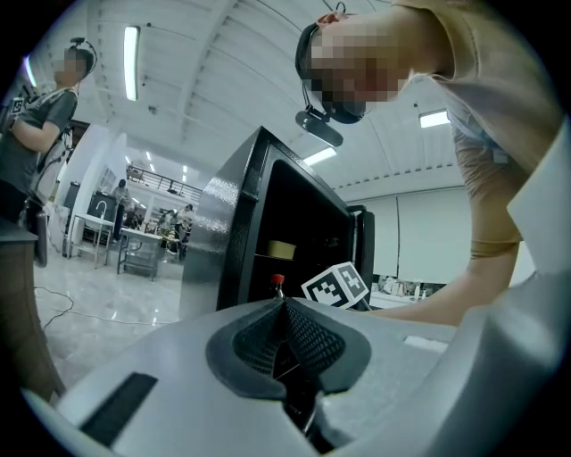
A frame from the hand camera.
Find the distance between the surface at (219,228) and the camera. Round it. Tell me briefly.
Relative to the camera, the surface at (219,228) sits at a depth of 16 cm.

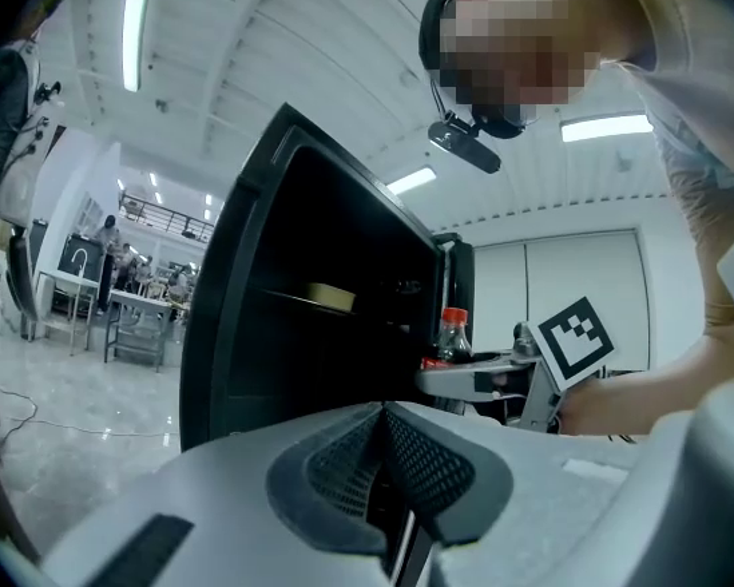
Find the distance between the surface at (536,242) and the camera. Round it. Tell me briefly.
Relative to the camera, the surface at (536,242) sits at a depth of 255 cm.

